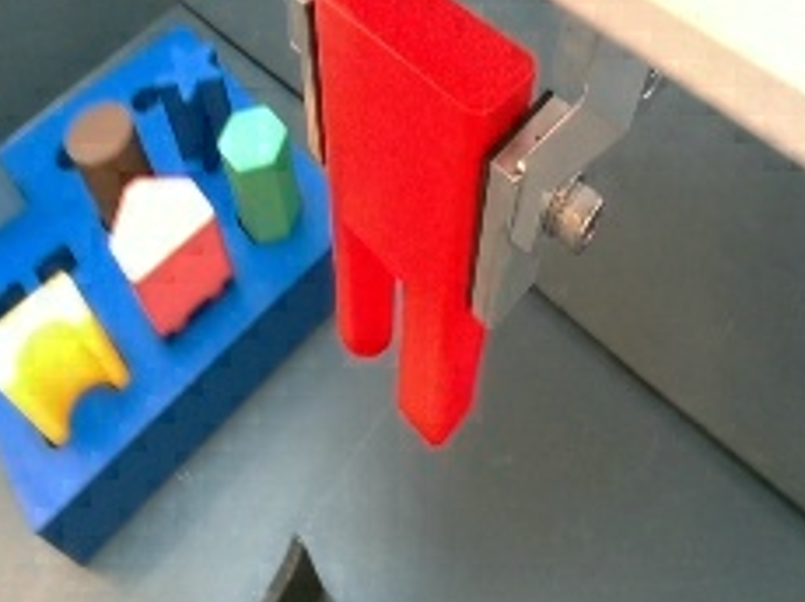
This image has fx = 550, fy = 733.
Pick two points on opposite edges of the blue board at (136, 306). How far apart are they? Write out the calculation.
True size ~ 19.5 cm
Edges: (21, 192), (235, 403)
Size in the image = sqrt((235 - 21)**2 + (403 - 192)**2) = 301 px
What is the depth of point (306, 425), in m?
0.356
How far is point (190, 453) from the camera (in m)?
0.348
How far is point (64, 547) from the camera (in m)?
0.302
